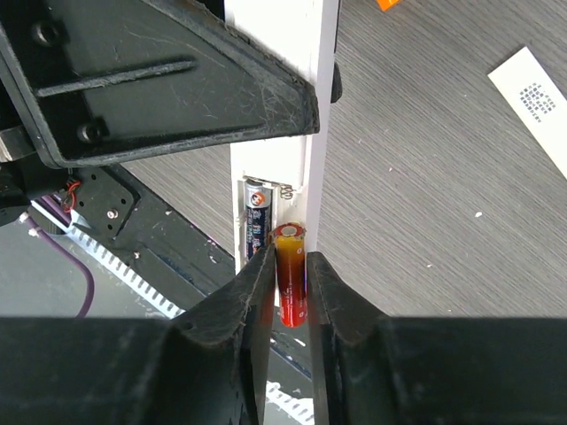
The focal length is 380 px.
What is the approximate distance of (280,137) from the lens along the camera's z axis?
12.4 centimetres

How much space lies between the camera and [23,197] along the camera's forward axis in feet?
1.12

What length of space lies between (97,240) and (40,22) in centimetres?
36.8

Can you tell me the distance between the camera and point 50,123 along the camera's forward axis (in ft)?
0.39

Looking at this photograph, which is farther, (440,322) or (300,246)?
(300,246)

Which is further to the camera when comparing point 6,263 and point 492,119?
point 6,263

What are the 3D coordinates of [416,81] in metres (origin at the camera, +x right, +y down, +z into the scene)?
(0.101, -0.099, 0.286)

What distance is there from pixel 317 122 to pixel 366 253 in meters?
0.26

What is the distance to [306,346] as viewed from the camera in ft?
1.35

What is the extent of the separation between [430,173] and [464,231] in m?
0.06

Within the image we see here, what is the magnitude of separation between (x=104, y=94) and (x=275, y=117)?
57 mm

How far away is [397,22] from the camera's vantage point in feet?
0.91

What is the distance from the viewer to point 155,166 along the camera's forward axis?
0.39 meters

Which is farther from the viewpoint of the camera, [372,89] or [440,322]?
[372,89]

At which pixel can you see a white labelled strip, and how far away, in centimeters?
(566, 137), 26.6 centimeters

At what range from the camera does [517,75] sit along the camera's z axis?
0.855 ft

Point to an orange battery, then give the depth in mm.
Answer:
[291, 261], 136 mm

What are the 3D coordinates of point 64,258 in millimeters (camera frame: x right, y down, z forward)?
(-268, 57, 475)

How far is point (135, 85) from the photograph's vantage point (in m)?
0.12

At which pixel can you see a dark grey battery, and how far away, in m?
(257,225), 0.143 m

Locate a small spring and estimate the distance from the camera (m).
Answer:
(285,187), 0.132 m
